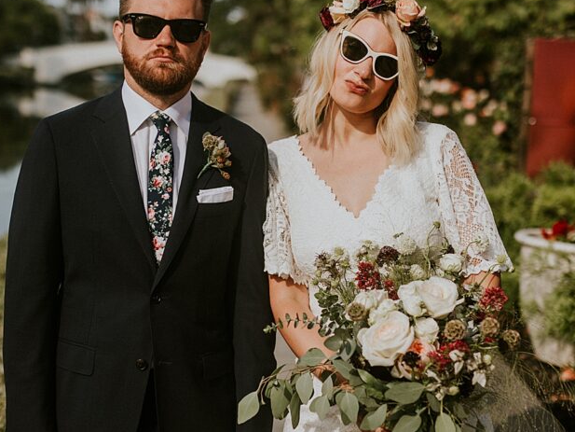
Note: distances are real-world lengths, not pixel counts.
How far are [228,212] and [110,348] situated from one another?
0.49 meters

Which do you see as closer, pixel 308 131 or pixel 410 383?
pixel 410 383

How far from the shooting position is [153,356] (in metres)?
2.14

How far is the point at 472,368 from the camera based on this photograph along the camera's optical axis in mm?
1864

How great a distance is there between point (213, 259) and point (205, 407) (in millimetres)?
412

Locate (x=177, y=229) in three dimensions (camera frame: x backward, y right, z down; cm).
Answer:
(-213, -29, 4)

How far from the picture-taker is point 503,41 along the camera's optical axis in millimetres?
9759

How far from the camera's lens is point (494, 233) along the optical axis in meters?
2.31

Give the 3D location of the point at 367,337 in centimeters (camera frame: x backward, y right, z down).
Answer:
(-185, 18, 28)

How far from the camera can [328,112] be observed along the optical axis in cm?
249

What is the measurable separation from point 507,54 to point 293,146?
7.40 m

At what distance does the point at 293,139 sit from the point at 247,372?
754 mm

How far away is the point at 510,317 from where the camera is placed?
201 centimetres

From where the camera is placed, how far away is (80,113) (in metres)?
2.21

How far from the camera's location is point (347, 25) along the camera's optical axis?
7.86 feet

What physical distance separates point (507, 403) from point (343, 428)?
456 millimetres

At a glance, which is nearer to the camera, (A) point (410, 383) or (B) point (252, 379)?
(A) point (410, 383)

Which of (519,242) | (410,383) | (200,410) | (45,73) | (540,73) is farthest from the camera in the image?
(45,73)

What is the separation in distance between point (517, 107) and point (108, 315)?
7.85m

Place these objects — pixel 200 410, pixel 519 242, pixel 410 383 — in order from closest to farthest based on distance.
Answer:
pixel 410 383 → pixel 200 410 → pixel 519 242

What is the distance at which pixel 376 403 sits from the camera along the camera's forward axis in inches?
74.1

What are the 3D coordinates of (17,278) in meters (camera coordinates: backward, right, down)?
(-2.07, -0.71, 0.16)

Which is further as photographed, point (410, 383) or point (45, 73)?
point (45, 73)
